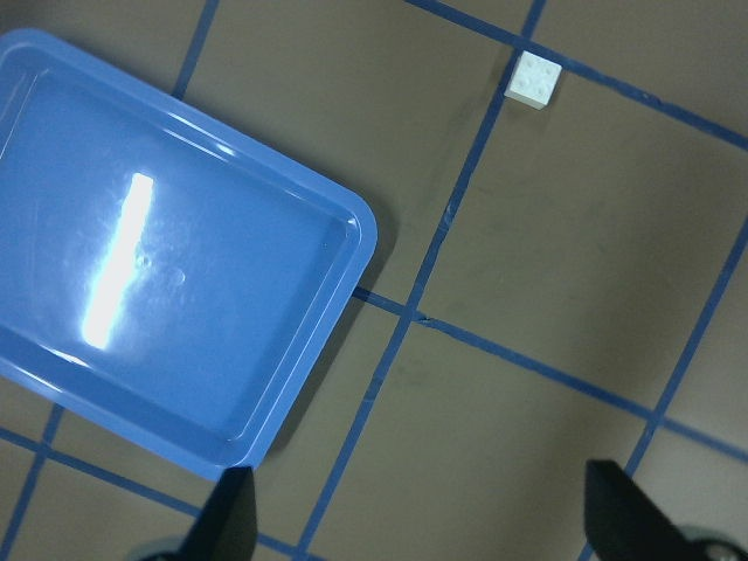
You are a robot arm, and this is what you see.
Query: If I poke the small white studded plastic brick at (535, 75) on its left side, will it slide toward the centre of the photo?
Result: no
Query: Which half of a non-mirrored copy of this photo contains the part of the tray at (182, 268), left or right?
Result: left
Query: Would the tray at (182, 268) have to move leftward in the picture to reach its centre?
Result: no
Query: Which way should the gripper move sideways to bump into the small white studded plastic brick at (535, 75), right or left, from the camera's view?
Result: right
